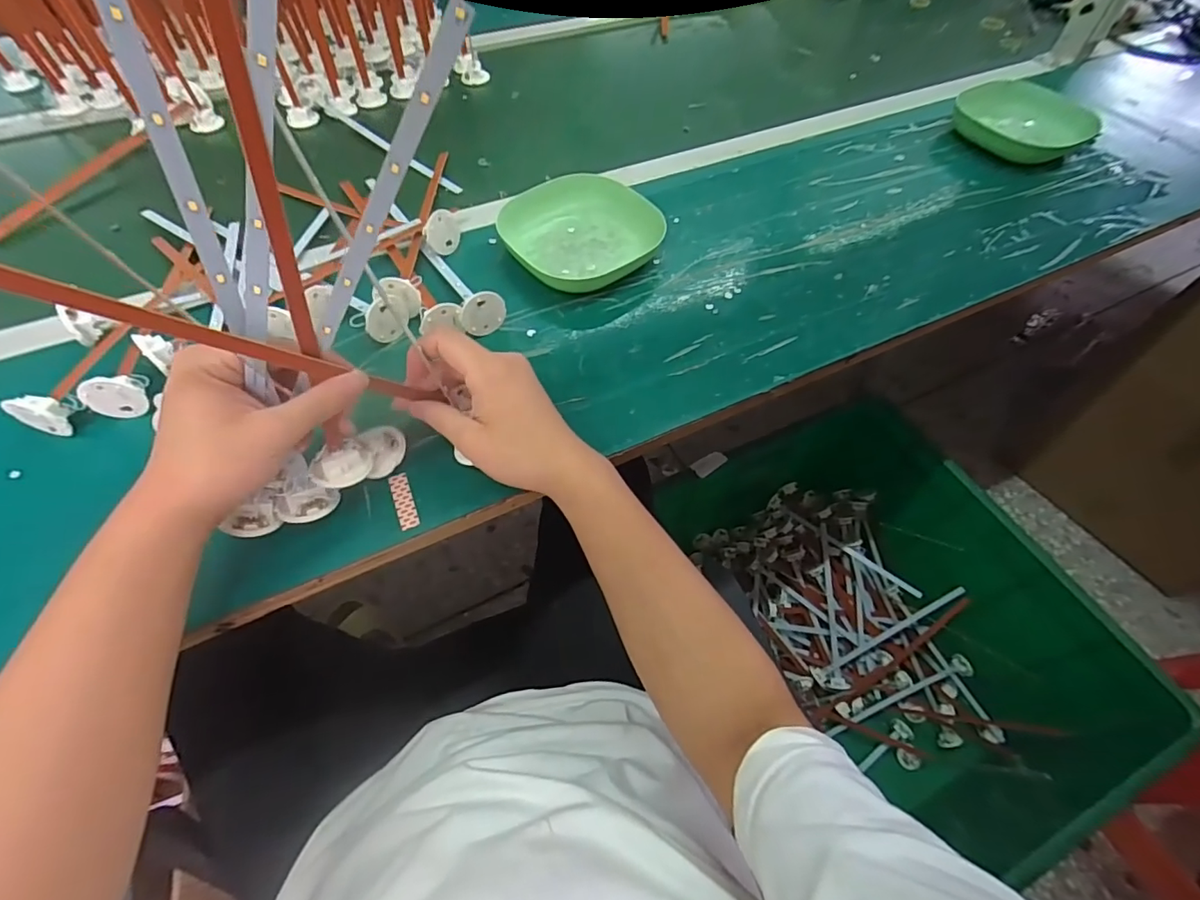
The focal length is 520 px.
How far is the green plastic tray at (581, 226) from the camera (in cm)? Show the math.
Edges: (497, 232), (666, 232)
Physical span ≈ 16.3 cm
Apparent span = 666 − 497 = 169 px
Depth = focal length × physical span / apparent span = 520 × 16.3 / 169 = 50.2 cm
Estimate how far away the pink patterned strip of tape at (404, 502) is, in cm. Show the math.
Edges: (396, 474), (411, 529)
Physical span ≈ 3.9 cm
Apparent span = √((411 − 396)² + (529 − 474)²) = 57 px
Depth = focal length × physical span / apparent span = 520 × 3.9 / 57 = 35.6 cm
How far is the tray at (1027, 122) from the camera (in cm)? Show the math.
Edges: (964, 91), (1091, 142)
Physical span ≈ 16.7 cm
Apparent span = √((1091 − 964)² + (142 − 91)²) = 137 px
Depth = focal length × physical span / apparent span = 520 × 16.7 / 137 = 63.4 cm
